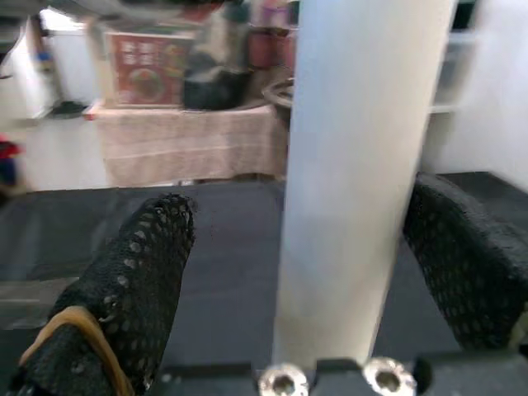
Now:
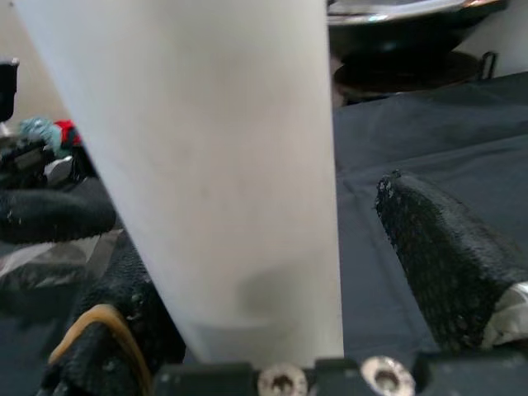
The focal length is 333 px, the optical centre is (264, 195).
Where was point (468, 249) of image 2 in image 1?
on the gripper
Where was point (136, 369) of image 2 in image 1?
on the gripper
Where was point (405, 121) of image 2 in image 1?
hidden
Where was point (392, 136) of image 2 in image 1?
hidden
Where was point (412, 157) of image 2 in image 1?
hidden
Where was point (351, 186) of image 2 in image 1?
hidden
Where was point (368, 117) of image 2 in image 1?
hidden
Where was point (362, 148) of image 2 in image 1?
hidden
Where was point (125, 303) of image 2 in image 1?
on the gripper
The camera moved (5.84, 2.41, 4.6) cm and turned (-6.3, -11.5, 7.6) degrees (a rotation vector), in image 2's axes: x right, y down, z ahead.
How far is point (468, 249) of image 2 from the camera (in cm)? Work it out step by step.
Same point in image 1: it moves with the camera, so can't triangulate
Estimated depth ≈ 6.2 cm
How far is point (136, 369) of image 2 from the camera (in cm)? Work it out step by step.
Same point in image 1: it moves with the camera, so can't triangulate
Estimated depth ≈ 6.1 cm
